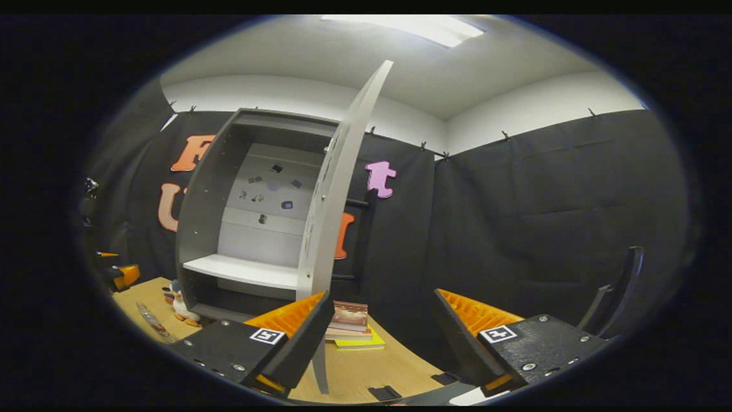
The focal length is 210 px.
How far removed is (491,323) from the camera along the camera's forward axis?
0.07 metres

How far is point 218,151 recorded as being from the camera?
524mm

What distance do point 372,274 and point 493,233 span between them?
2.246 ft

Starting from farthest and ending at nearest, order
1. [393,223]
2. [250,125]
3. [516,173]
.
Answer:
[393,223] > [516,173] > [250,125]

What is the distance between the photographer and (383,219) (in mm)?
1127

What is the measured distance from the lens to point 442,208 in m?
1.24

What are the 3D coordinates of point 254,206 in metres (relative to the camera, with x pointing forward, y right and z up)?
(0.766, -0.472, 0.004)

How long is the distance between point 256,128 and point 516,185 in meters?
1.19

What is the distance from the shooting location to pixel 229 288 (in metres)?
0.66

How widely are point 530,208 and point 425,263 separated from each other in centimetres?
73.0

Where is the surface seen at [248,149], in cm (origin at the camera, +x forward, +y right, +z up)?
(79.7, -54.7, 30.0)

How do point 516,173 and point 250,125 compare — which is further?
point 516,173

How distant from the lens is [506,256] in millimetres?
752

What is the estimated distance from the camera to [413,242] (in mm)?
1148

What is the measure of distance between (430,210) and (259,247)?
995 millimetres

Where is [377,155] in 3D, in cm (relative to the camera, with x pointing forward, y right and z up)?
(121.1, 6.7, 34.9)

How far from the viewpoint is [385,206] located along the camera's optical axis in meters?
1.15

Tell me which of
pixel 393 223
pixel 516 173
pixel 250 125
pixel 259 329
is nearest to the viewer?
pixel 259 329

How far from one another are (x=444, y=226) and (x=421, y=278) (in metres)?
0.40

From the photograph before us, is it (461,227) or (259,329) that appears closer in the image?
(259,329)

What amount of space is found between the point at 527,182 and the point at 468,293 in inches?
27.67

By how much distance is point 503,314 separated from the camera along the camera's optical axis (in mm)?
77

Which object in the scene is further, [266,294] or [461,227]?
[461,227]
